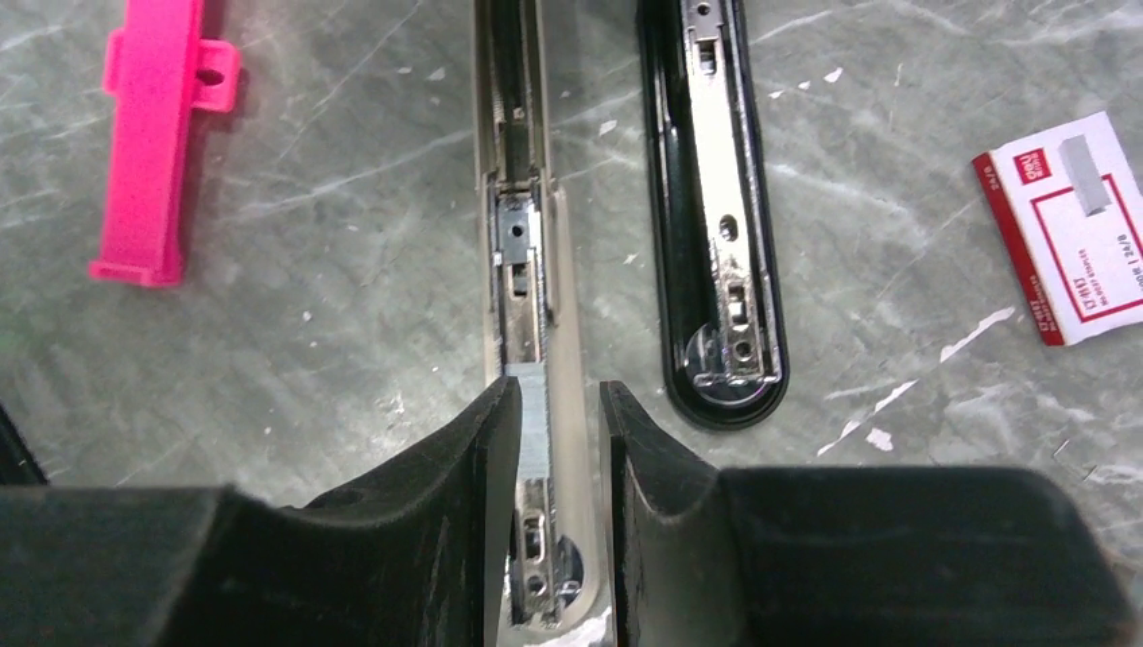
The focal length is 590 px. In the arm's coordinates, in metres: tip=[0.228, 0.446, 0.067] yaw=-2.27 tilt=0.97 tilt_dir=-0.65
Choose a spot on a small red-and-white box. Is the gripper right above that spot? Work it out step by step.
Small red-and-white box: pixel (1057, 181)
Spot straight below the gripper: (579, 390)
Gap right in the image ≈ 0.157 m
Gap up in the image ≈ 0.068 m
Image right, in the arm's axes = (cos(yaw), sin(yaw)) = (cos(-2.27), sin(-2.27)) = (-0.644, -0.765)
Image up, in the arm's axes = (-sin(yaw), cos(yaw)) = (0.765, -0.644)
Move = gap right · image right + gap up · image up = 0.157 · (-0.644, -0.765) + 0.068 · (0.765, -0.644) = (-0.049, -0.164) m
New position = tip + move = (0.228, 0.446) + (-0.049, -0.164) = (0.179, 0.282) m
Distance to move = √((-0.049)² + (-0.164)²) = 0.171 m
Lined up (within 0.02 m)? 0.171 ≥ 0.02, so no
